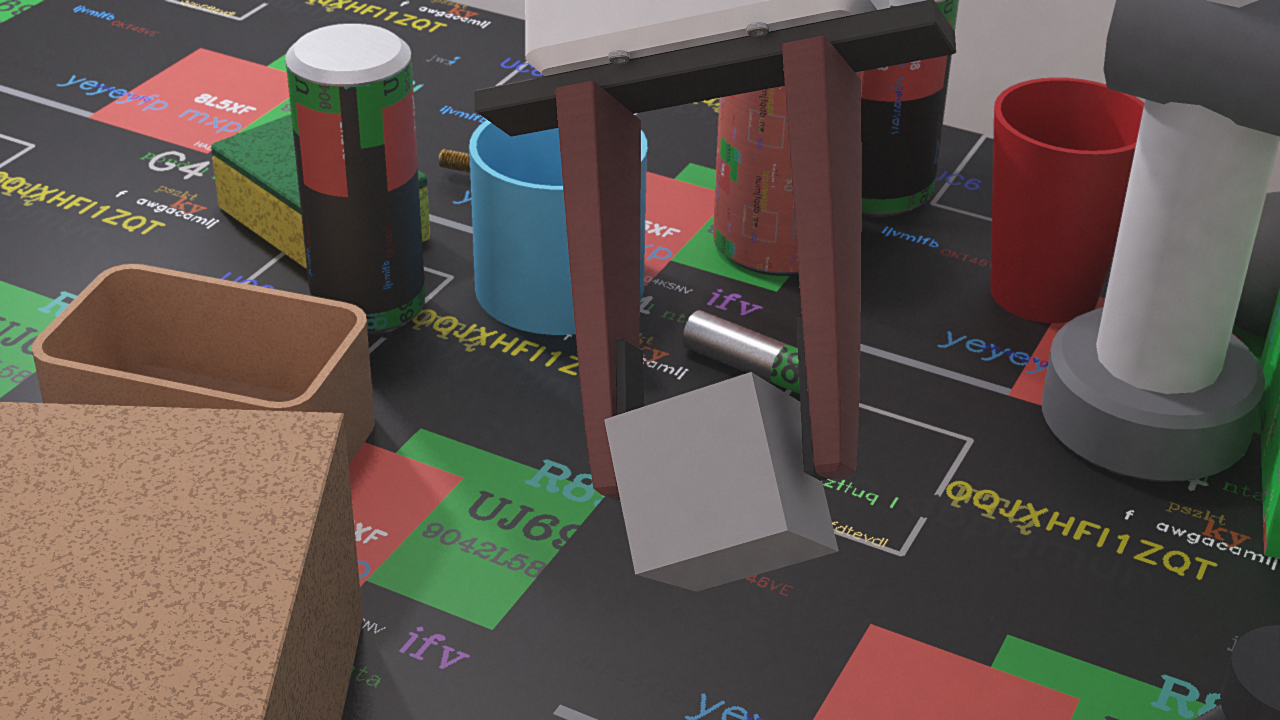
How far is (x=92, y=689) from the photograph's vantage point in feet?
1.73

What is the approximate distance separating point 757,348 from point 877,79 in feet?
0.54

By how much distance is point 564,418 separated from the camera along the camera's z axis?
0.80 m

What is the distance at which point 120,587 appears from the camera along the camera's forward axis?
0.56 m

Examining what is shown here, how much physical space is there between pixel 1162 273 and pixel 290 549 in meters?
0.36

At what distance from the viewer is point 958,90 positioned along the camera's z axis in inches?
45.92

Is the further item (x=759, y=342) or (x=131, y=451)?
(x=759, y=342)

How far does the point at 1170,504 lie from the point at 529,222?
0.30 meters

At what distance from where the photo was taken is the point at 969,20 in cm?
113.8

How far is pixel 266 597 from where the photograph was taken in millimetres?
561

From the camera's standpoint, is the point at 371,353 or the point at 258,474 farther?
the point at 371,353

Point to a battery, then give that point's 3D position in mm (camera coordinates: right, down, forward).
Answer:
(743, 349), at (46, -5, 816)

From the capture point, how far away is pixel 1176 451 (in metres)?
0.76

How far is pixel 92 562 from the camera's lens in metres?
0.57

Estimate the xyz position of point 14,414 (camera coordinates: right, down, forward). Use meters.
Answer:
(-0.214, 0.019, 0.632)

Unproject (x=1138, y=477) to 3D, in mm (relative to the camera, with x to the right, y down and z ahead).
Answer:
(207, 49, 766)

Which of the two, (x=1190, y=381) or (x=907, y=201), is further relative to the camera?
(x=907, y=201)

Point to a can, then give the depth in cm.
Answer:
[358,170], 79.0 cm

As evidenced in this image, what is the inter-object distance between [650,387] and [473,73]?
0.32m
